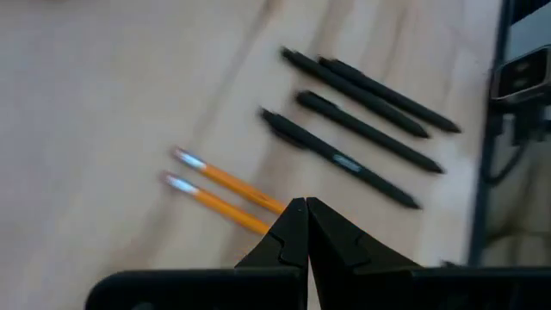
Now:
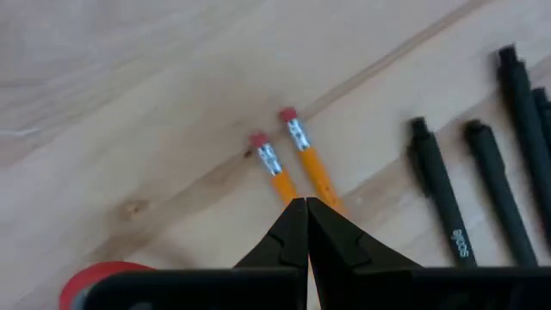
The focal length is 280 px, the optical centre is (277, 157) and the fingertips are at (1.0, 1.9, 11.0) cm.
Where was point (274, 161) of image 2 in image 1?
[187, 185]
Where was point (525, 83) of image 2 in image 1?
[308, 60]
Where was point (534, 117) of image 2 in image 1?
[330, 72]
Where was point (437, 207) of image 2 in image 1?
[315, 150]
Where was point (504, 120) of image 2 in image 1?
[317, 83]
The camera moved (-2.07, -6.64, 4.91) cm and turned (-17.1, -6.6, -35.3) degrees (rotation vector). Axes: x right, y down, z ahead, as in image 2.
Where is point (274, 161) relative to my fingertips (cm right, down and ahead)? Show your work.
In image 1: (187, 185)
Lens distortion: small
Corrected for the turn = (187, 185) rotated by (17.1, 6.6, 35.3) degrees = (243, 57)
Disparity in y = 57 − 161 = -104 px
Pixels from centre = 57 − 157 = -100 px
Depth = (focal length × move down − pixels from centre × move ahead) / disparity = (280 × (-6.64) − (-100) × 4.91) / (-104) = (-1859.2 − (-491)) / (-104) = -1368.2 / (-104) = 13.2 cm
Right of the camera = (x − centre x) × depth / focal length = (274 − 277) × 13.2 / 280 = -0.1 cm
Down from the camera = (y − centre y) × depth / focal length = (161 − 157) × 13.2 / 280 = 0.2 cm
From the fingertips = (right, down, depth) − fingertips = (-0.1, 0.2, 13.2) − (1.0, 1.9, 11.0) = (-1.1, -1.7, 2.2) cm
Is that point where the fingertips would close? no
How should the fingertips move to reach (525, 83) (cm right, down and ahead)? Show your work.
In image 1: (308, 60)
Lens distortion: small
Corrected for the turn = (308, 60) rotated by (17.1, 6.6, 35.3) degrees = (435, 9)
Disparity in x = 435 − 525 = -90 px
Pixels from centre = 435 − 277 = 158 px
Depth = (focal length × move right − pixels from centre × move ahead) / disparity = (280 × (-2.07) − 158 × 4.91) / (-90) = (-579.6 − 775.78) / (-90) = -1355.38 / (-90) = 15.1 cm
Right of the camera ≈ 13.6 cm
Down from the camera ≈ -4.0 cm
From the fingertips = (right, down, depth) − fingertips = (13.6, -4.0, 15.1) − (1.0, 1.9, 11.0) = (12.6, -5.9, 4.1) cm
Is that point where the fingertips would close? no
